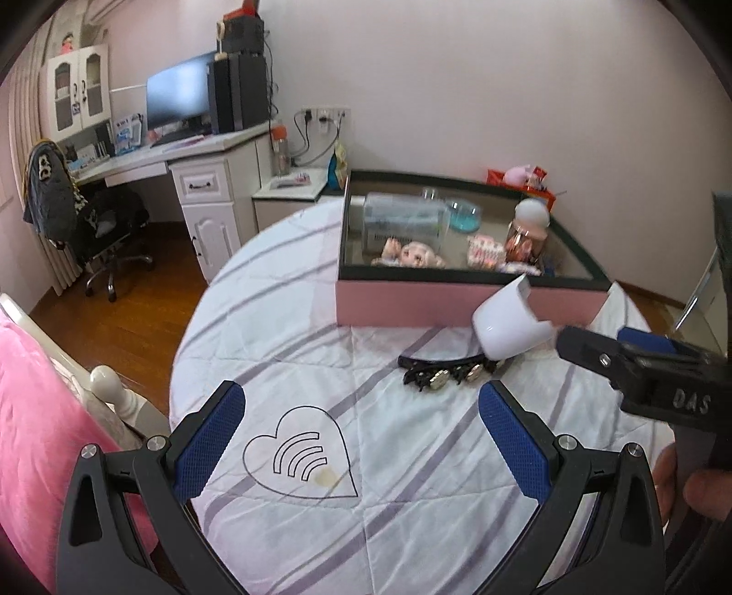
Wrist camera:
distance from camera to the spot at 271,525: 0.11 m.
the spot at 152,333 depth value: 1.07 m.
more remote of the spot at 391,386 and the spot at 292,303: The spot at 292,303.
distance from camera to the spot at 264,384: 0.18 m.
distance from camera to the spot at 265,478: 0.13 m.
